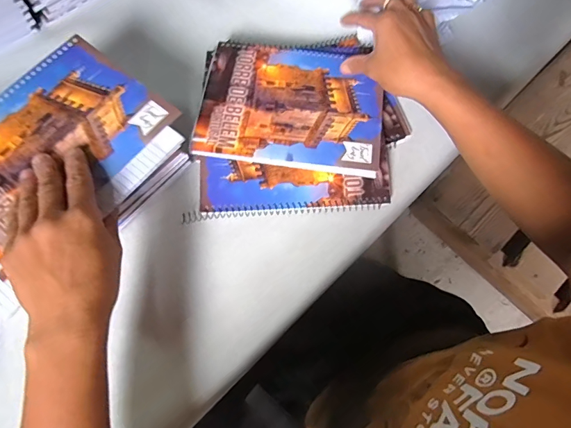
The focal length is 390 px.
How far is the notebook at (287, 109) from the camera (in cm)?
43.3
